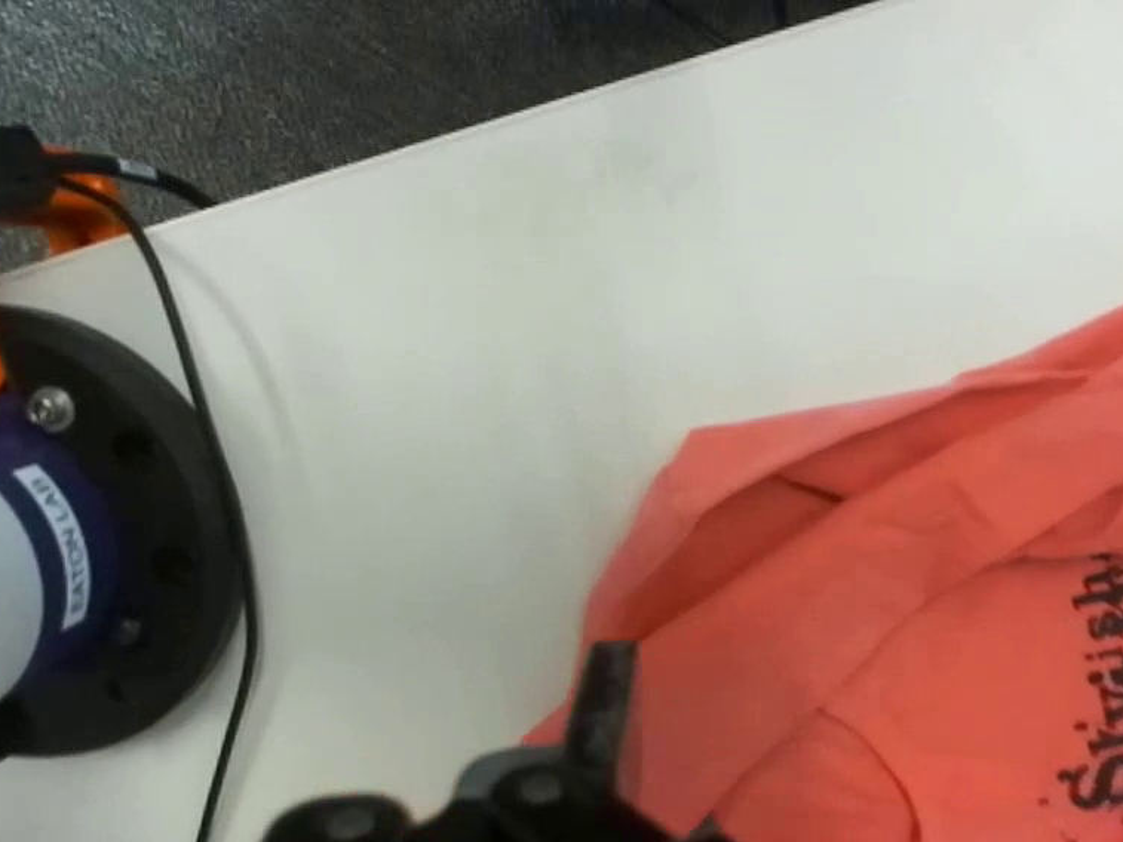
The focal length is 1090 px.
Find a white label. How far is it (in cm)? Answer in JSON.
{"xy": [77, 575], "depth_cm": 33.7}
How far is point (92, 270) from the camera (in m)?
0.362
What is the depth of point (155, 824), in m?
0.405
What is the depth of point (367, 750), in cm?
39.9
